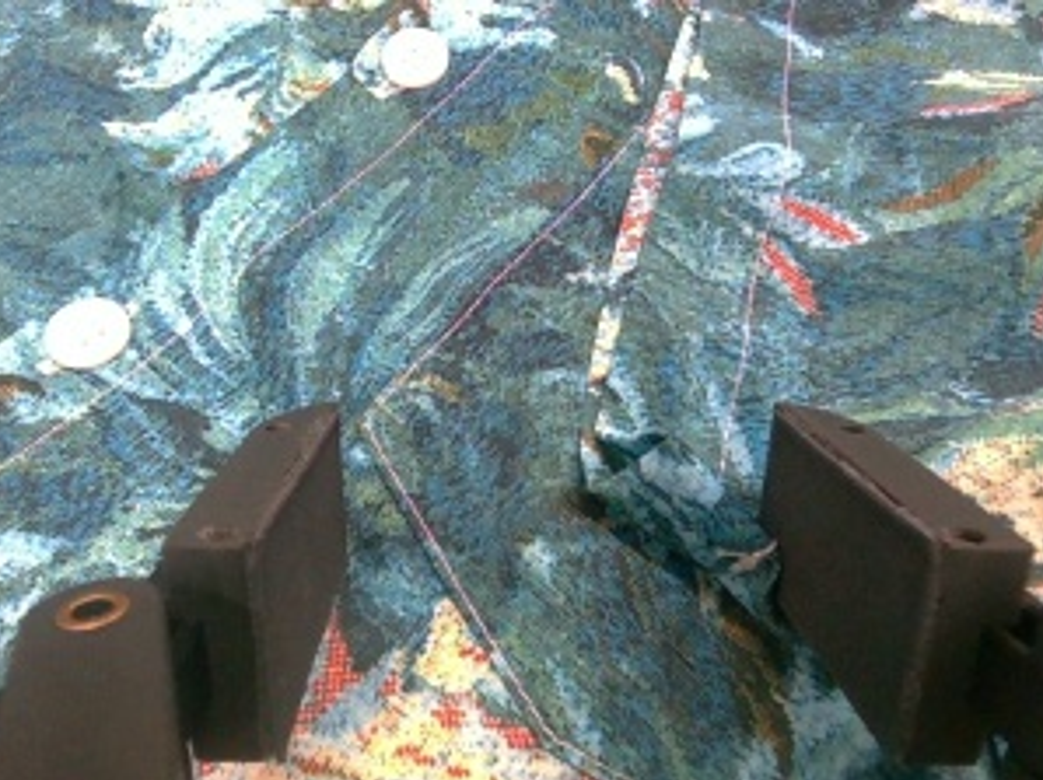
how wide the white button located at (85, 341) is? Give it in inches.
0.7 in

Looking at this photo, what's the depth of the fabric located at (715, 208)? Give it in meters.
0.142 m

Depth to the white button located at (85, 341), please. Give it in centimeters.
15.3 cm

